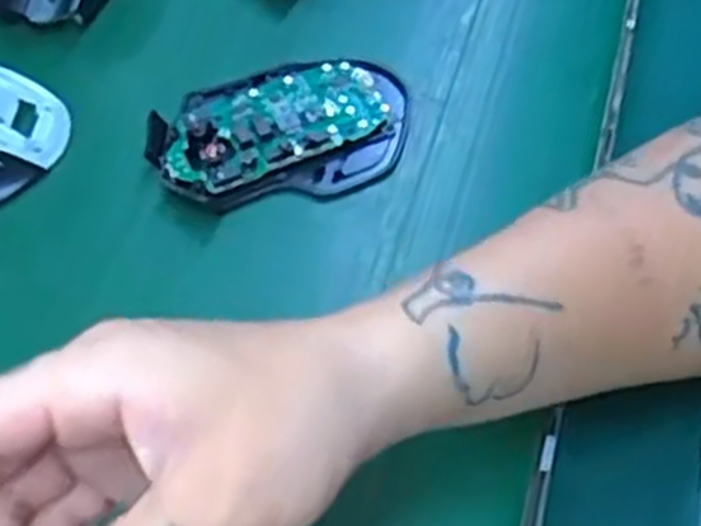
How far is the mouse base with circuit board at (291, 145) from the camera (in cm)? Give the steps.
Edge pixels: (143, 152), (406, 119)
Physical size ≈ 11.7 cm
Size in the image = √((406 - 143)² + (152 - 119)²) = 265 px
Focal length ≈ 990 px
Distance = focal length × physical size / size in the image = 990 × 11.7 / 265 = 43.7 cm
